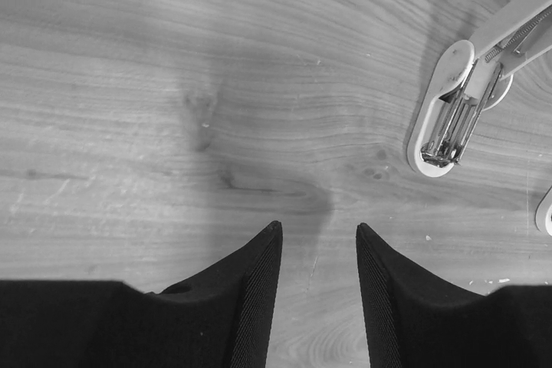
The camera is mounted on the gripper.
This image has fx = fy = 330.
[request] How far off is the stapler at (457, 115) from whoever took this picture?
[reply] The camera is 162 mm from the stapler at (457, 115).
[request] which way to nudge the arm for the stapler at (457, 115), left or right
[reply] Right.
